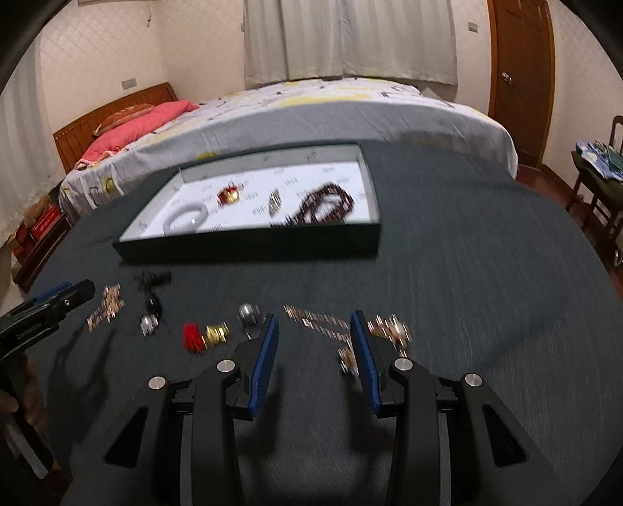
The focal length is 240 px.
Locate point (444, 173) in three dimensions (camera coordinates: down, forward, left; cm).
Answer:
(-13.6, 31.5, -20.0)

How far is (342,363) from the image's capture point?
0.459 feet

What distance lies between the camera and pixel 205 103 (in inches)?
63.15

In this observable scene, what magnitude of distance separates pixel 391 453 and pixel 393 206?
0.24 metres

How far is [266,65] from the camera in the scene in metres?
1.38

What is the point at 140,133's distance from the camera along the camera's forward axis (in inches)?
36.71

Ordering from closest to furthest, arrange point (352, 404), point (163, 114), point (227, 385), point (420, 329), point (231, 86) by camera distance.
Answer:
point (227, 385), point (352, 404), point (420, 329), point (163, 114), point (231, 86)

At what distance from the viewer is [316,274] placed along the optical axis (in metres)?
0.20

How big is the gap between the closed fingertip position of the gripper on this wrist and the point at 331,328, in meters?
0.04

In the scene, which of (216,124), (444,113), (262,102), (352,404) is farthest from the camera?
(262,102)

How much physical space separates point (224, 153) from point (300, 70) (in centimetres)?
141.9

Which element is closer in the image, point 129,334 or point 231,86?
point 129,334

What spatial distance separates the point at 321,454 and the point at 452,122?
629 millimetres

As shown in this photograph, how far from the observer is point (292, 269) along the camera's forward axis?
0.21 m

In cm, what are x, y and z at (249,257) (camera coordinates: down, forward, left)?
(-0.3, 22.6, 6.4)

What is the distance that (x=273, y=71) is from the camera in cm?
142.3

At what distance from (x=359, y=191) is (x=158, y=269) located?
25.9cm

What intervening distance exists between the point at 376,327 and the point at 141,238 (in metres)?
0.25

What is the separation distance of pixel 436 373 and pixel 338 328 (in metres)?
0.08

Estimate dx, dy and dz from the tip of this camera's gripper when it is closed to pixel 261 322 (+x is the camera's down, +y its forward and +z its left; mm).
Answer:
(10, 46, 42)

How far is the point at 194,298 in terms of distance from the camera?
7.75 inches

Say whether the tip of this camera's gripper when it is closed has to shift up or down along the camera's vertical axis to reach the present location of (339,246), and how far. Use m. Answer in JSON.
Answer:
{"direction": "up", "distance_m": 0.050}

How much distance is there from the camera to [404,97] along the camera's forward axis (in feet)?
1.70

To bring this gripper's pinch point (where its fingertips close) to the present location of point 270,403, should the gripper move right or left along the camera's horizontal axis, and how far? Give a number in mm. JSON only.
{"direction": "left", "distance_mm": 30}

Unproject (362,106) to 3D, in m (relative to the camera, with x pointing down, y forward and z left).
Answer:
(-0.352, 0.454, -0.107)

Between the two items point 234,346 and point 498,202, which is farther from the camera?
point 498,202

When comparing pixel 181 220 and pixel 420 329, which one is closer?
pixel 420 329
